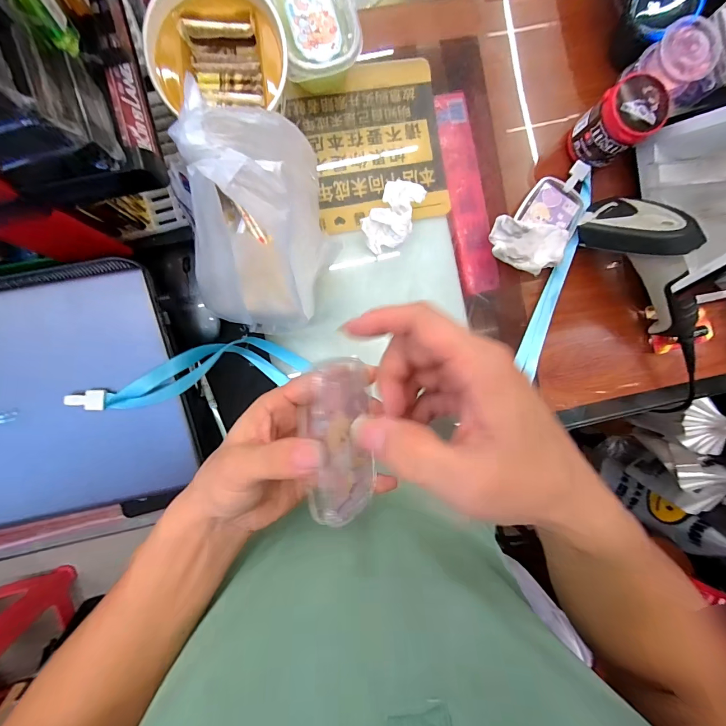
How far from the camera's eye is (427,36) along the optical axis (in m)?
0.45

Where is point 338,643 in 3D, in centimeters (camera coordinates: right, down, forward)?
(-1.4, 15.5, 19.7)

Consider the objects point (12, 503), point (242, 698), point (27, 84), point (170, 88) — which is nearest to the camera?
point (242, 698)

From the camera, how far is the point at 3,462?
0.41 m

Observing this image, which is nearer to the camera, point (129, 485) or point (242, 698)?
point (242, 698)

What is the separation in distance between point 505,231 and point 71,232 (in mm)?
437

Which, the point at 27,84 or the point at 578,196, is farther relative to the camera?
the point at 578,196

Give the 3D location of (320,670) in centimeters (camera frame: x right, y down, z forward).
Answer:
(-2.2, 15.9, 18.3)

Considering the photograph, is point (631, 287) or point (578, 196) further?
point (631, 287)

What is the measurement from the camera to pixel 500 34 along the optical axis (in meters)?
0.43

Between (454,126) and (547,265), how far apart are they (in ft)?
0.77

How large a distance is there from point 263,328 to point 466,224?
310mm

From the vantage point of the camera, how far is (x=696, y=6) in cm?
37.7

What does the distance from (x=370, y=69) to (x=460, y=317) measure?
1.098ft

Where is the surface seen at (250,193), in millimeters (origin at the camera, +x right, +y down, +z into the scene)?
(-62, -93, 196)

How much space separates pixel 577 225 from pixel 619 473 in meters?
0.97

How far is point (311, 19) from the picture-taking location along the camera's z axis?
1.217ft

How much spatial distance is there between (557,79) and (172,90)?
438 millimetres

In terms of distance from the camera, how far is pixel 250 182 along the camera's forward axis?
194 mm

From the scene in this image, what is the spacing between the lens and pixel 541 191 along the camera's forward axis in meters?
0.44

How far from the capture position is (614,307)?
18.94 inches

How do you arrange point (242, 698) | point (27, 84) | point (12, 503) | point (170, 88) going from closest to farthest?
point (242, 698) < point (27, 84) < point (170, 88) < point (12, 503)

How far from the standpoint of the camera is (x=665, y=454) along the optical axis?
2.890 feet
